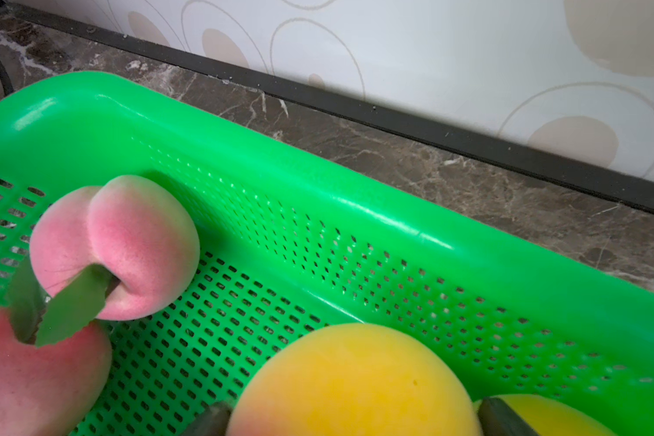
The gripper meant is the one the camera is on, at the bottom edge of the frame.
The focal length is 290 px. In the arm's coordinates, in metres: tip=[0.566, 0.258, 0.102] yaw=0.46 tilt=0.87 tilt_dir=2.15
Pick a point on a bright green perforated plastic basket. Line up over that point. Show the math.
Bright green perforated plastic basket: at (324, 248)
Going straight down, the gripper lands at: (358, 414)
Gap right in the image: about -0.019 m
Gap up in the image: about 0.062 m
Image right, in the arm's axes = (cos(yaw), sin(yaw)) = (cos(0.46), sin(0.46)) = (0.896, 0.444)
Image up, in the arm's axes = (-sin(yaw), cos(yaw)) = (-0.444, 0.896)
Move = gap right * image right + gap up * image up = -0.019 * (0.896, 0.444) + 0.062 * (-0.444, 0.896) = (-0.045, 0.047) m
Goal = tip + move = (0.566, 0.258) + (-0.045, 0.047) = (0.521, 0.305) m
Length of the move = sqrt((-0.045)^2 + 0.047^2) = 0.065 m
Lined up before moving (within 0.02 m)? 0.065 >= 0.02, so no
